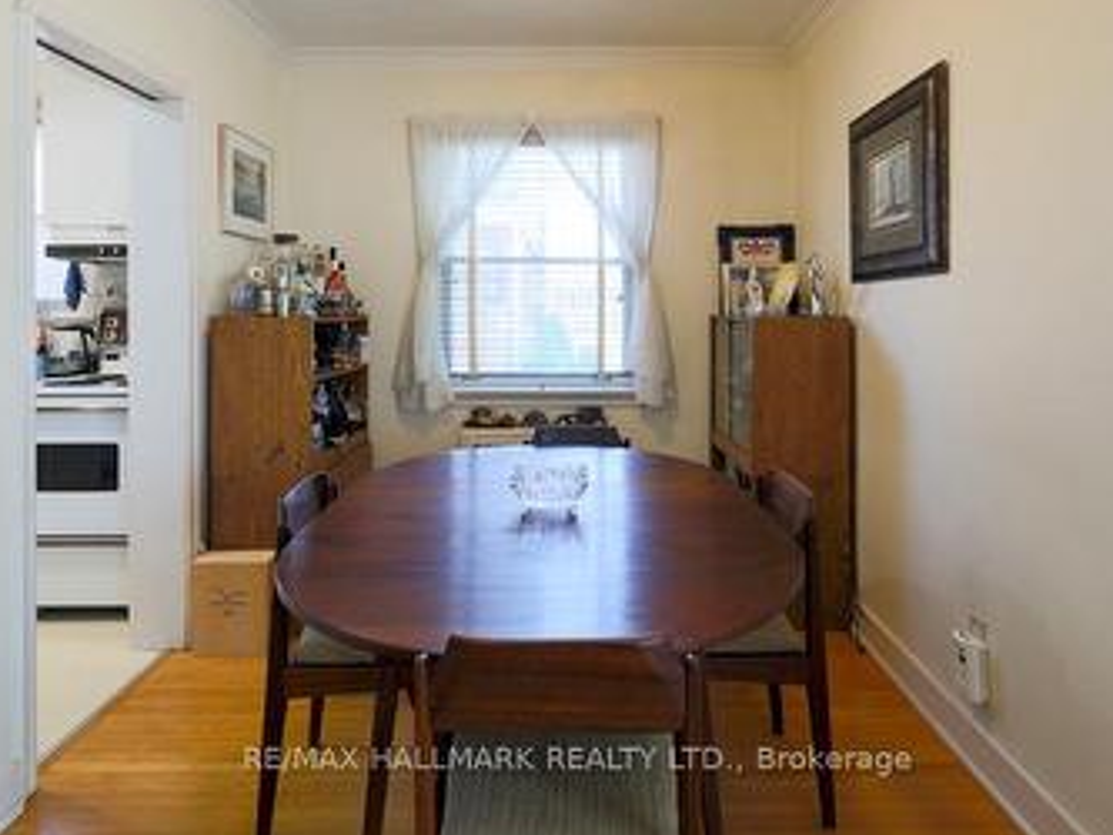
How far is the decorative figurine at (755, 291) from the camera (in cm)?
348.2
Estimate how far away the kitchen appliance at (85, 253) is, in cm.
355.1
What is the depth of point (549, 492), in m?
2.027
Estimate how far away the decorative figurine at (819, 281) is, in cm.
339.9
